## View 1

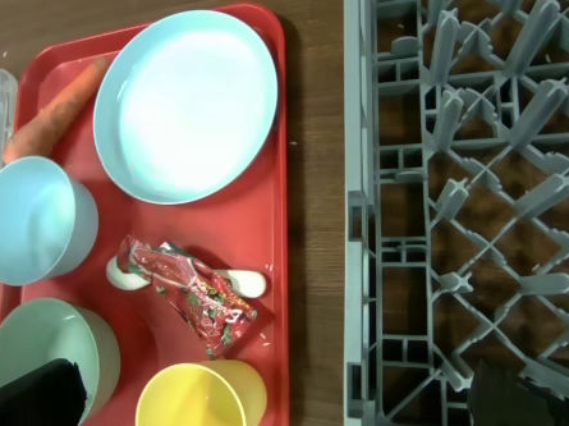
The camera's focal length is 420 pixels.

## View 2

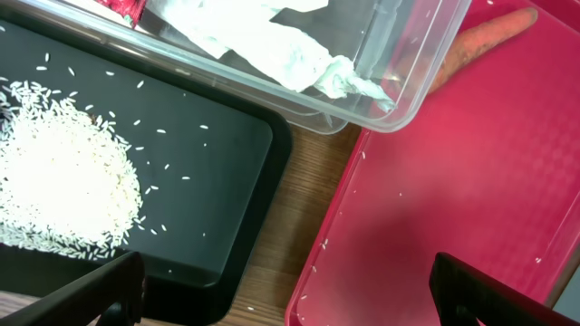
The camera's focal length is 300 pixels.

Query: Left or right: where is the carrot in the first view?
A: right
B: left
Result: B
